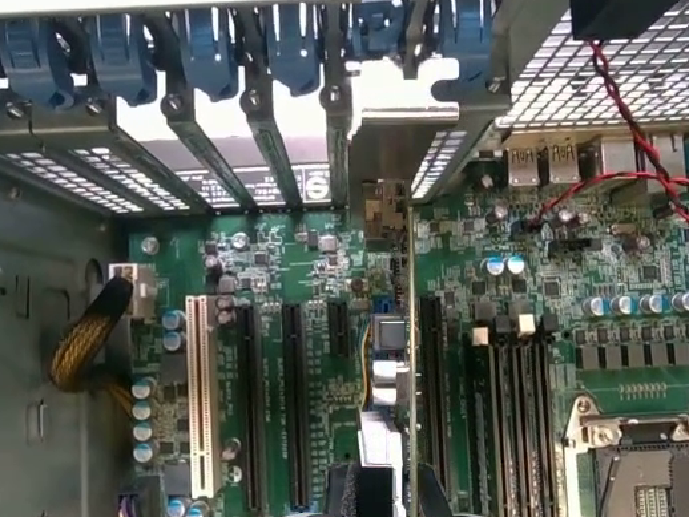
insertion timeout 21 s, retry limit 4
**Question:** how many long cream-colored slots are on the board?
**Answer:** There is one long cream-colored slot.

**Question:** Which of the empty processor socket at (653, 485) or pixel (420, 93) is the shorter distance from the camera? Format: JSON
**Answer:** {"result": "pixel (420, 93)"}

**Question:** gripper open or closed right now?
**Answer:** Closed on a card

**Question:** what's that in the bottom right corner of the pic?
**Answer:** A CPU socket

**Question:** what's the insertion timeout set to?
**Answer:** 21 s

